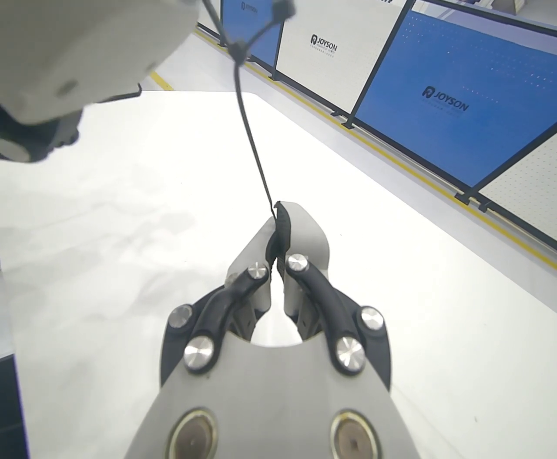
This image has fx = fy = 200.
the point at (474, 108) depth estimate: 152 cm
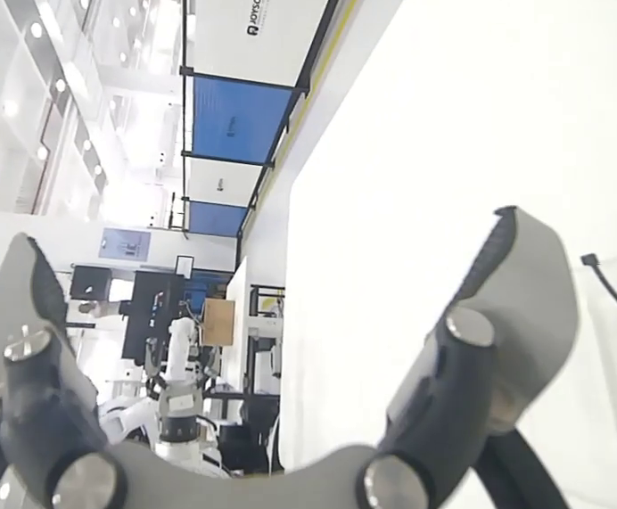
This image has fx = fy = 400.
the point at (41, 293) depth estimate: 9 cm
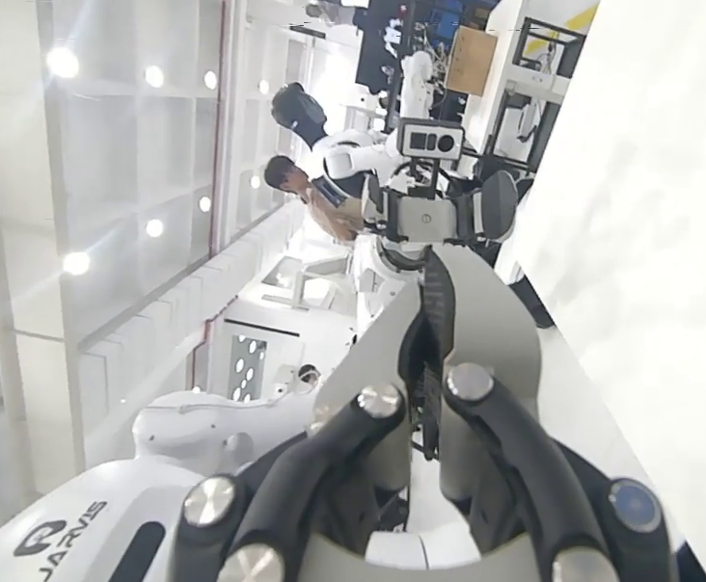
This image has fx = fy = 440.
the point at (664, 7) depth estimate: 34 cm
